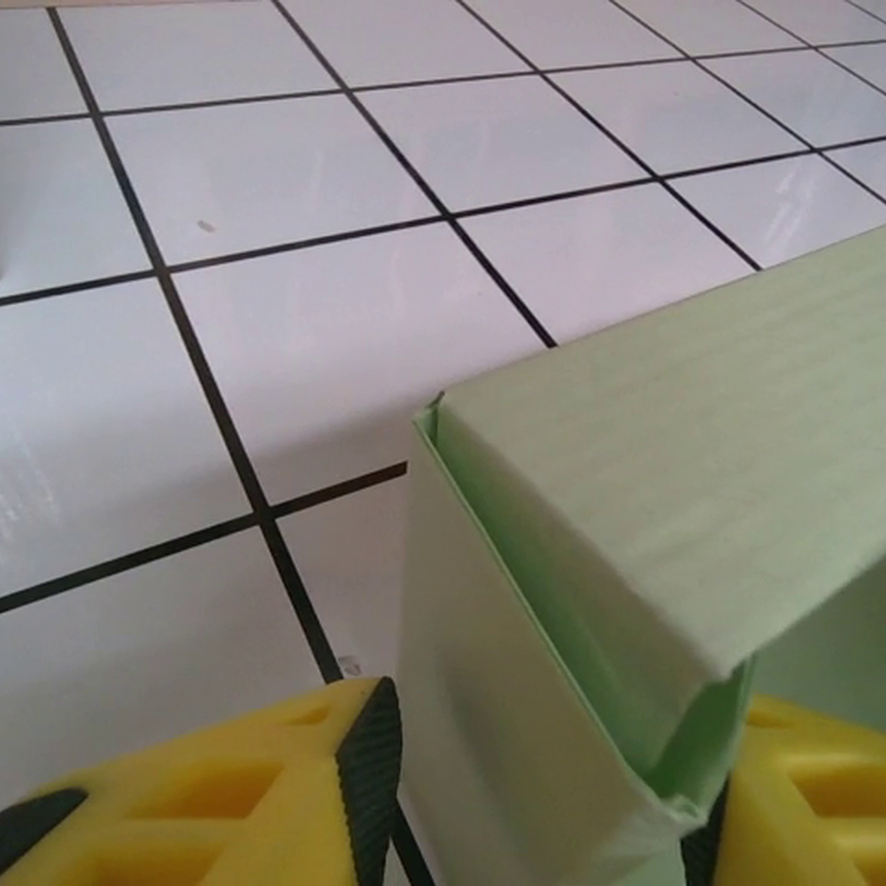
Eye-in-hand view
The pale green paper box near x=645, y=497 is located 4 centimetres from the end effector's fingertips.
